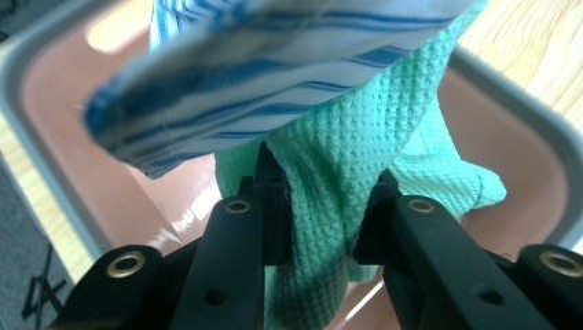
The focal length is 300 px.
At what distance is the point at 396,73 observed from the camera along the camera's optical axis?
74 mm

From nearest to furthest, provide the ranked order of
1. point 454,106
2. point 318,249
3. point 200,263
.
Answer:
point 200,263, point 318,249, point 454,106

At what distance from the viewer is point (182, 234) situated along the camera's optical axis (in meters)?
0.22

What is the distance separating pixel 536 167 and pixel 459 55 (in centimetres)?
10.5

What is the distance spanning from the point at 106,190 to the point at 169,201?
0.147 ft

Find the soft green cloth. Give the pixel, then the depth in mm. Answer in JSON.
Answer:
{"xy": [330, 171], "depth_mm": 77}

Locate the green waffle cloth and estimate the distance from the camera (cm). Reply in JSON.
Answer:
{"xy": [323, 206], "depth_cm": 7.9}

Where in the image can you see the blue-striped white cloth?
[275,83]

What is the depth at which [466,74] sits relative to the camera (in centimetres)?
24.3

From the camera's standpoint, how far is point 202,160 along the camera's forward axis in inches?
9.17

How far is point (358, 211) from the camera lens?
79 mm

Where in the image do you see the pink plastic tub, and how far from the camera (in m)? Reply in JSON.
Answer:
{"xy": [528, 165], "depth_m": 0.217}

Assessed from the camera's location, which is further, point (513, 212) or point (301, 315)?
point (513, 212)

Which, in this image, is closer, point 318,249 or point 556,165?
point 318,249

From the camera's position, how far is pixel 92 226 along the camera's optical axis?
196 millimetres

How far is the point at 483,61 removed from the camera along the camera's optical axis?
247 millimetres

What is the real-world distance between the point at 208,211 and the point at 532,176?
0.24 m

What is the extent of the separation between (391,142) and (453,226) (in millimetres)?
25

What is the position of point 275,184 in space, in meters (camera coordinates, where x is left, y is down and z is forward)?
(0.004, 0.005, 0.080)

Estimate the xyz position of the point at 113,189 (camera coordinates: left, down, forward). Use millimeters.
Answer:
(133, 18, 221)

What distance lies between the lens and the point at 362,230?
0.08 meters
